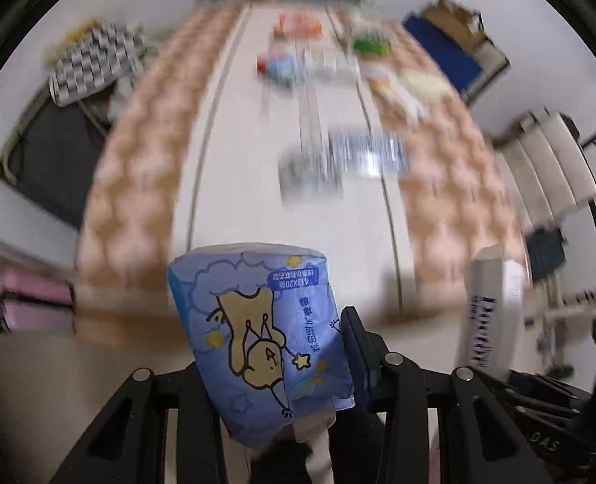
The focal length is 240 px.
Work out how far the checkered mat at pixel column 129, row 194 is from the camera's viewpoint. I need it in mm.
Relative to the camera, the checkered mat at pixel column 129, row 194 sits at a depth of 249 mm.
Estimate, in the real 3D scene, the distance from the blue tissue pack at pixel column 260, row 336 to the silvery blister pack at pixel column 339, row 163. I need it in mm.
The blue tissue pack at pixel column 260, row 336 and the silvery blister pack at pixel column 339, row 163 sit about 252 mm from each other.
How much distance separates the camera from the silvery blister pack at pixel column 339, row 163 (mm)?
The camera is separated from the silvery blister pack at pixel column 339, row 163 by 281 mm.
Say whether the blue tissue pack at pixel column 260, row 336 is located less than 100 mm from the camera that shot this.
Yes.
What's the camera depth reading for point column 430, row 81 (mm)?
Point column 430, row 81 is at a depth of 367 mm.
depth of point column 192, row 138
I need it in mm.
The estimated depth of point column 192, row 138 from the camera is 277 mm.
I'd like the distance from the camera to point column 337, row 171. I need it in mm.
From the viewpoint of this photo, point column 337, row 171 is 277 mm away.
